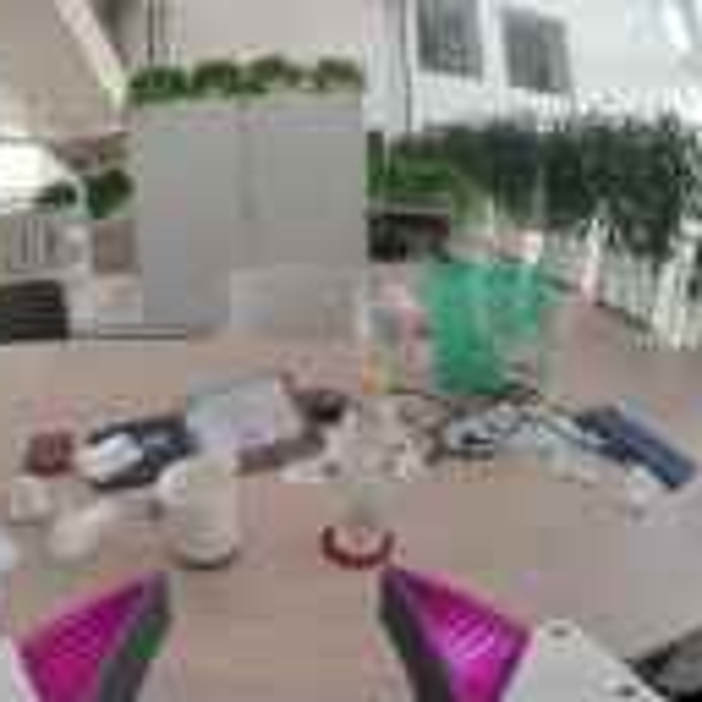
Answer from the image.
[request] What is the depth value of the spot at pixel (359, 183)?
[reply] 10.1 feet.
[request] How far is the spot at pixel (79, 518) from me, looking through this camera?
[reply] 1.6 feet.
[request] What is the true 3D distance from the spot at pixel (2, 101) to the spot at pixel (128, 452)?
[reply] 18.2 feet.
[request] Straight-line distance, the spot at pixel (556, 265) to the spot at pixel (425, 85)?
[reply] 16.3 feet.
